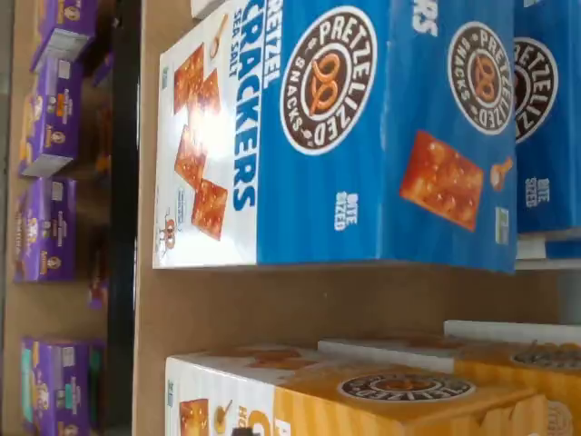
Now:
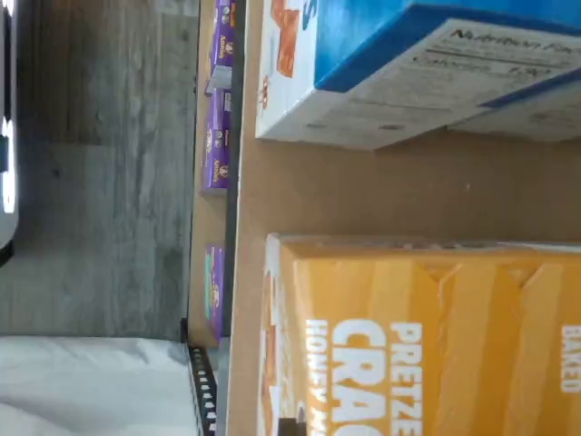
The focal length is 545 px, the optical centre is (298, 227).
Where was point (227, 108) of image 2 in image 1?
[55, 198]
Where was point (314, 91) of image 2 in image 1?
[253, 264]
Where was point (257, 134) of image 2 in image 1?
[155, 266]
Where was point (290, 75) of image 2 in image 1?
[215, 238]
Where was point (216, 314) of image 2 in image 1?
[44, 416]
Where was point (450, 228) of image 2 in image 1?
[316, 331]
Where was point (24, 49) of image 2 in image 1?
out of view
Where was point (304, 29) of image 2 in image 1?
[238, 209]
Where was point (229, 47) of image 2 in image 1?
[56, 137]
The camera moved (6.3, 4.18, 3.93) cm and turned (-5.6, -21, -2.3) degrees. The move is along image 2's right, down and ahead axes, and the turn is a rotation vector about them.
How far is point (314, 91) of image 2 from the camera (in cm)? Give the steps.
In image 1: (253, 264)
Lens distortion: small
Corrected for the turn = (253, 264) rotated by (5.6, 21, 2.3) degrees = (457, 213)
Shift in x = 457 − 314 = 143 px
Pixels from centre = 457 − 298 = 159 px
Depth = (focal length × move right − pixels from centre × move ahead) ÷ shift = (545 × 6.3 − 159 × 3.93) ÷ 143 = (3433.5 − 624.87) ÷ 143 = 2808.63 ÷ 143 = 19.6 cm
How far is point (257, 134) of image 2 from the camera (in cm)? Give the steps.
In image 1: (155, 266)
Lens distortion: small
Corrected for the turn = (155, 266) rotated by (5.6, 21, 2.3) degrees = (358, 210)
Shift in x = 358 − 257 = 101 px
Pixels from centre = 358 − 298 = 60 px
Depth = (focal length × move right − pixels from centre × move ahead) ÷ shift = (545 × 6.3 − 60 × 3.93) ÷ 101 = (3433.5 − 235.8) ÷ 101 = 3197.7 ÷ 101 = 31.7 cm
